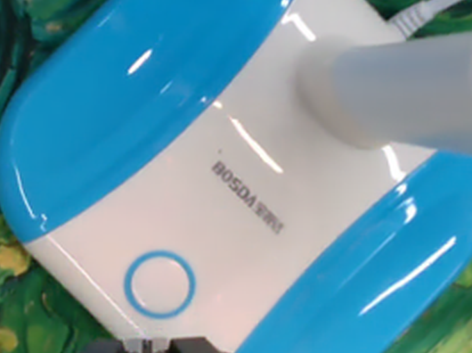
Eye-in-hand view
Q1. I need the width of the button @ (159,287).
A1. Around 2.6 cm, I'd say.

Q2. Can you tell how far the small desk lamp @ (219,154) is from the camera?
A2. Roughly 30.1 cm from the viewpoint.

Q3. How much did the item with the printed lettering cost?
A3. I can't tell its price from the photo.

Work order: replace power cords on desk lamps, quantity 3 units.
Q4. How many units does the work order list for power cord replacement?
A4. The work order lists 3 units.

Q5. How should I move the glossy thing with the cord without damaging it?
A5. Lift it gently with support under its base, and take care not to tug on the cord.

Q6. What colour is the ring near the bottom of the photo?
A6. The ring is blue.

